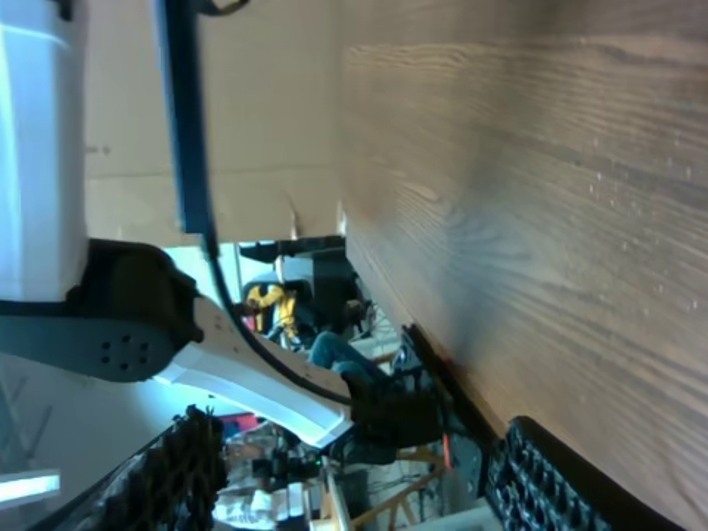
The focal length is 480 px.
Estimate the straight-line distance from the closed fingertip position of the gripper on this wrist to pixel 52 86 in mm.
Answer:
246

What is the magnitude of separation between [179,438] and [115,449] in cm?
436.7

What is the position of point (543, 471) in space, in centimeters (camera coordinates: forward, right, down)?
(7.5, 3.0, 3.3)

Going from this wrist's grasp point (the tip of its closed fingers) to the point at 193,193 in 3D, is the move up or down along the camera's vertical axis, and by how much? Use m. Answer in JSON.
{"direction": "up", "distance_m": 0.052}

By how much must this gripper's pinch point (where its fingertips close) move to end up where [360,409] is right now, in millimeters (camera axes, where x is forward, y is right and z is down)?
(394, 4, 112)

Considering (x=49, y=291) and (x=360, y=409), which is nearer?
(x=49, y=291)

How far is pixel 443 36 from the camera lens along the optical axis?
1.623 feet

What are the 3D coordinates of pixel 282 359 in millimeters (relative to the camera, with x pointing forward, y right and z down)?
(446, -66, 87)

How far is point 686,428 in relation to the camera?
261mm

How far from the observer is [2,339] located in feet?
1.008

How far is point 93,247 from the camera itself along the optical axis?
0.358m

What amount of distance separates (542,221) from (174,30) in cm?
32.7

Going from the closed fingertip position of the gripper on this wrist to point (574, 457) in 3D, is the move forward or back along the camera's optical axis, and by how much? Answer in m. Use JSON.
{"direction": "back", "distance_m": 0.022}

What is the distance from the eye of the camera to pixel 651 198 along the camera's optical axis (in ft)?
0.872

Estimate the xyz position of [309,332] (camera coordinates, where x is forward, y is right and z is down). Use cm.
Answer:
(369.1, -34.1, 51.5)

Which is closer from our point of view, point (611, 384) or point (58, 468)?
point (611, 384)

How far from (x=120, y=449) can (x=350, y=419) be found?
3.999 meters

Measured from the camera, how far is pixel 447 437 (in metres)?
0.534

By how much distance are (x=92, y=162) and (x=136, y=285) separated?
63.5 centimetres

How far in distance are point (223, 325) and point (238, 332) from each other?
0.016 m

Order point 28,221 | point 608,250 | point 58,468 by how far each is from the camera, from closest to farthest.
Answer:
point 28,221 < point 608,250 < point 58,468

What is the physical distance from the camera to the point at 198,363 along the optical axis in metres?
0.375

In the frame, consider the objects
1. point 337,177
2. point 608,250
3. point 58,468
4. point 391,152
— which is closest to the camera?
point 608,250

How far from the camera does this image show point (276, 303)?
13.889ft

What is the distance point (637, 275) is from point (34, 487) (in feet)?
13.553

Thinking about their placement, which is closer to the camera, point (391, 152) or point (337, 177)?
point (391, 152)

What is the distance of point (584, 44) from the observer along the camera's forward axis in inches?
11.89
